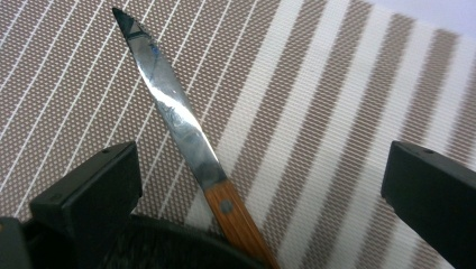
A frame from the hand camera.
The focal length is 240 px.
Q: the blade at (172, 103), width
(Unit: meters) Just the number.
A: 0.015
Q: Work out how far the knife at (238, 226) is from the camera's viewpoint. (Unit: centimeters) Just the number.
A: 10.8
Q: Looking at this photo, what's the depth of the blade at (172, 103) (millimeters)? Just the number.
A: 120
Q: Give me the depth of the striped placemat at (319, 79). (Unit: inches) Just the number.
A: 4.8
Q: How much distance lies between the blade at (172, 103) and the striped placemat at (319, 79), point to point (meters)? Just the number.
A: 0.074
